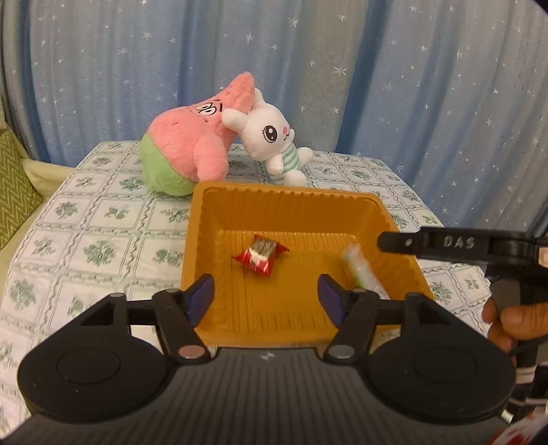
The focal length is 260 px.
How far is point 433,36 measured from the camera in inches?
18.02

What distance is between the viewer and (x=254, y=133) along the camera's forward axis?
0.395 metres

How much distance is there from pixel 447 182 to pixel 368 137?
0.360 metres

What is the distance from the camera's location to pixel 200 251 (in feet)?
0.847

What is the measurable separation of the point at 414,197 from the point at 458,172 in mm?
363

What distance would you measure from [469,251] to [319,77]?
57.1 centimetres

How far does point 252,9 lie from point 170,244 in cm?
61.1

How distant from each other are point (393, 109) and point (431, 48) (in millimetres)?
236

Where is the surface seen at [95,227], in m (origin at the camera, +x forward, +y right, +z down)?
(0.322, -0.259, 0.015)

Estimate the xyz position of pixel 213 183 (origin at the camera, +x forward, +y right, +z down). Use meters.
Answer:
(0.331, -0.071, -0.044)

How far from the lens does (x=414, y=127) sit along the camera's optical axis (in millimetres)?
683

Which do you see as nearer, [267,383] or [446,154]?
[267,383]

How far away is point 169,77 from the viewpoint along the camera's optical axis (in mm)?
649

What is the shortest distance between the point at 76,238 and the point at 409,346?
0.398m

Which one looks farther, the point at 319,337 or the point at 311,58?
the point at 311,58

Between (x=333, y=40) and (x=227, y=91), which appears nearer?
(x=227, y=91)

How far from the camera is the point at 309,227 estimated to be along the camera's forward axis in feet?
1.240

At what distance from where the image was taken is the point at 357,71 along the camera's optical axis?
61.3 centimetres

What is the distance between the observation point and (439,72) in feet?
1.857

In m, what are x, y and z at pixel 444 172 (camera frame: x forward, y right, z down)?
(0.733, 0.622, -0.157)

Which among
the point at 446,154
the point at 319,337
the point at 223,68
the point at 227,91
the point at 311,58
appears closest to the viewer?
the point at 319,337

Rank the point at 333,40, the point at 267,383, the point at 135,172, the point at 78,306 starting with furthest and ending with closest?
1. the point at 333,40
2. the point at 135,172
3. the point at 78,306
4. the point at 267,383

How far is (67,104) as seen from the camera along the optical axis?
0.695 metres
